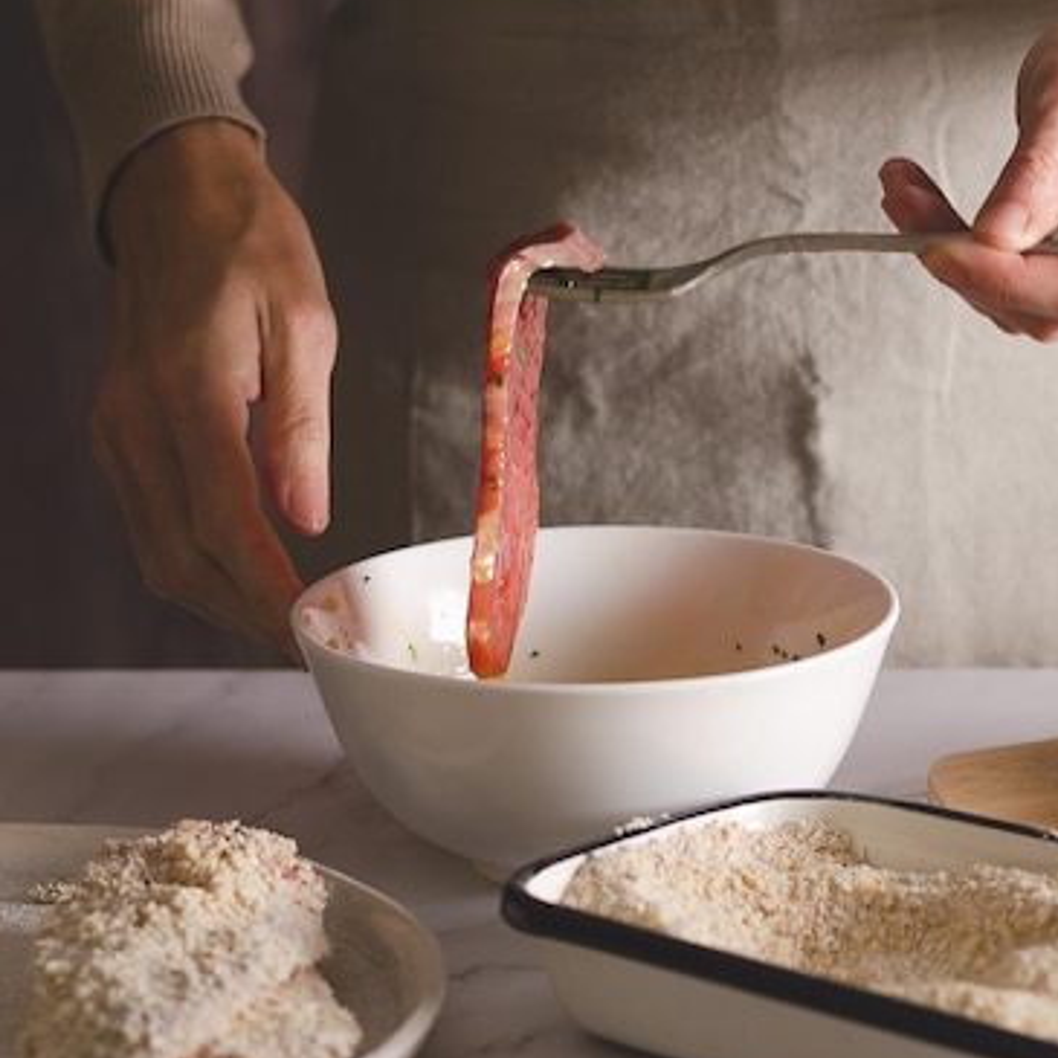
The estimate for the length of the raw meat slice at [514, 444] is 144mm.
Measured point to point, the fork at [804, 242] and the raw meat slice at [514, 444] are 116mm apart.
